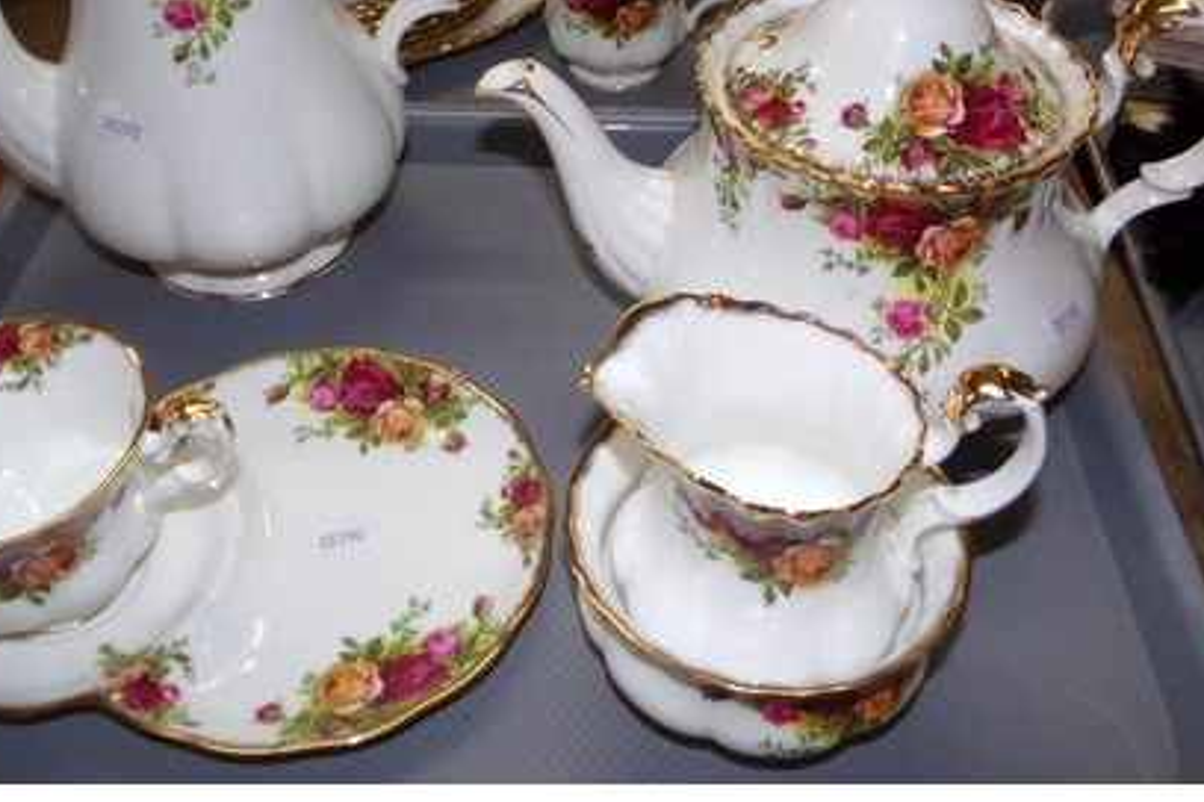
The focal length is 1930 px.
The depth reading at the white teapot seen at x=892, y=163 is 0.600m.
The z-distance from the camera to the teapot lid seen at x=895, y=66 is 0.606m.
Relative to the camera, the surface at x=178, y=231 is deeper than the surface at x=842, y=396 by 0.119m.
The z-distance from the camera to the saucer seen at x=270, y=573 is 0.648m.
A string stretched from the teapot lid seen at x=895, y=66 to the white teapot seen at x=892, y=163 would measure 0.031m.
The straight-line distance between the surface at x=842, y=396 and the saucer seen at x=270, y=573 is 0.203m.
